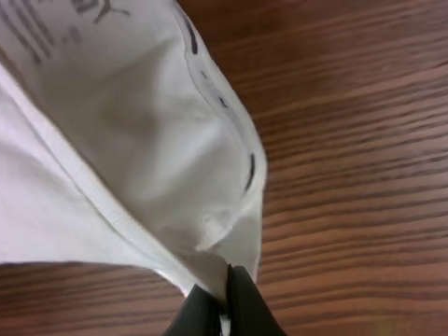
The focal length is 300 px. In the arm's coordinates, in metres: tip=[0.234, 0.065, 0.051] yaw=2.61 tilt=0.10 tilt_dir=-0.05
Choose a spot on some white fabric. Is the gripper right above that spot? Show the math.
White fabric: at (111, 140)
Going straight down, the gripper lands at: (240, 182)
Error right in the picture ≈ -0.066 m
Error up in the picture ≈ 0.017 m
Picture right, in the arm's axes = (cos(yaw), sin(yaw)) = (cos(2.61), sin(2.61)) = (-0.862, 0.507)
Picture up, in the arm's axes = (-sin(yaw), cos(yaw)) = (-0.507, -0.862)
Move = error right × picture right + error up × picture up = -0.066 × (-0.862, 0.507) + 0.017 × (-0.507, -0.862) = (0.048, -0.048) m
New position = tip + move = (0.234, 0.065) + (0.048, -0.048) = (0.282, 0.017) m
Distance to move = √(0.048² + (-0.048)²) = 0.068 m
Lined up (within 0.02 m)? 0.068 ≥ 0.02, so no
